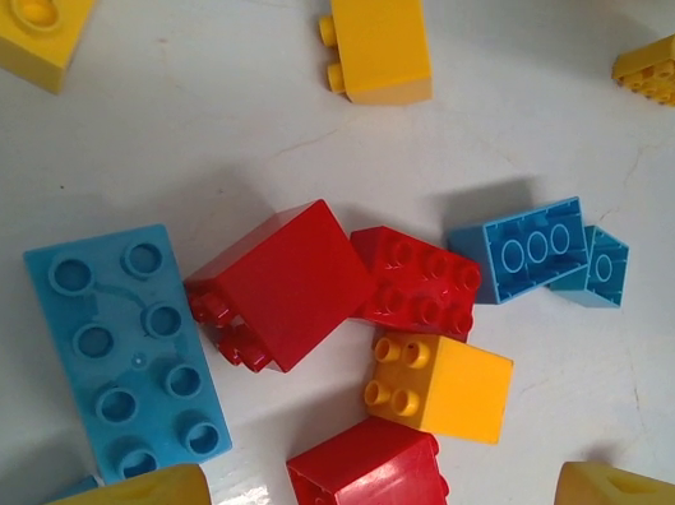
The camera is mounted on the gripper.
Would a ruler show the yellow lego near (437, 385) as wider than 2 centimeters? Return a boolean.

true

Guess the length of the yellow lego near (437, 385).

I make the yellow lego near (437, 385) about 4.8 centimeters.

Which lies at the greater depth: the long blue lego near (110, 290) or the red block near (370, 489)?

Farther: the red block

